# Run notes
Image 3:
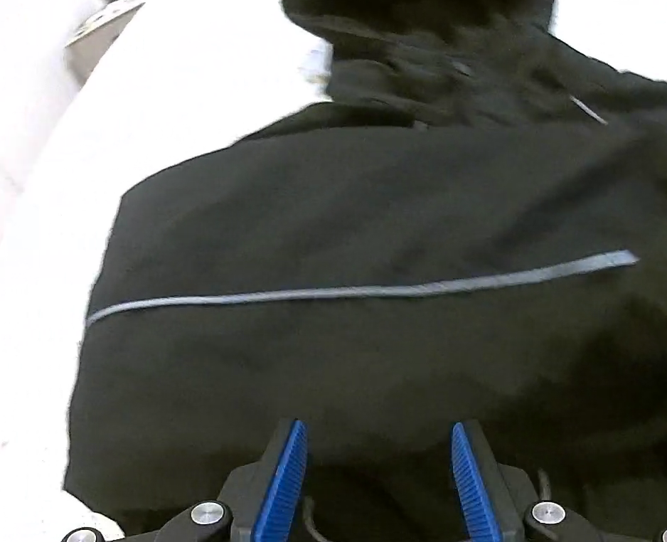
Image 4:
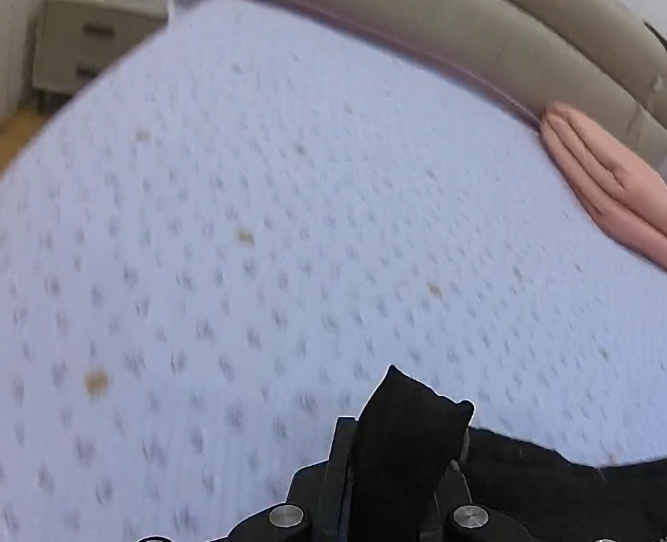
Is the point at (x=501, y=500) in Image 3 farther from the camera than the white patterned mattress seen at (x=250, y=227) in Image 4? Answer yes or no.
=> No.
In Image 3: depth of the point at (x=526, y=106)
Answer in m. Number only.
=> 0.272
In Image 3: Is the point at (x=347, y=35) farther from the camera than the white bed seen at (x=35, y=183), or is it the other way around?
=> white bed seen at (x=35, y=183)
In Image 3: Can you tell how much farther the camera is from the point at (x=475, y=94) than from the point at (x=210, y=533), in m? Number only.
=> 0.223
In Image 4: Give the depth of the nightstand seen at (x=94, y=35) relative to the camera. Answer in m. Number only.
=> 1.096
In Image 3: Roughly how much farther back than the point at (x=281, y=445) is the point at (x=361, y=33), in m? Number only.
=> 0.242
